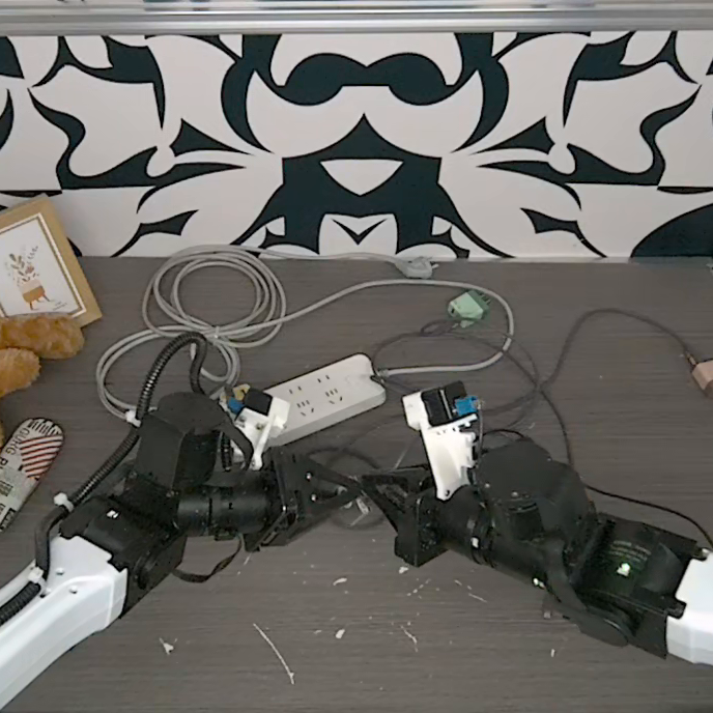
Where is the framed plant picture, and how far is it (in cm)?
(22, 262), 107.3 cm
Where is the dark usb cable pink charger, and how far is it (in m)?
(549, 364), 1.114 m
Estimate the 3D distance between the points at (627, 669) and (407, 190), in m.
0.691
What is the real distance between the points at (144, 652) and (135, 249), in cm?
63.4
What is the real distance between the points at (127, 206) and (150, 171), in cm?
7.6
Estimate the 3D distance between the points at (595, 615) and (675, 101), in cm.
78.4
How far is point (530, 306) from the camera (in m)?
1.170
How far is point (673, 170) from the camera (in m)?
1.138
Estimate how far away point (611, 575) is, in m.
0.551
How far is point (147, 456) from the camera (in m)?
0.625
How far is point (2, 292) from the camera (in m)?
1.064
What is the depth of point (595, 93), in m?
1.053
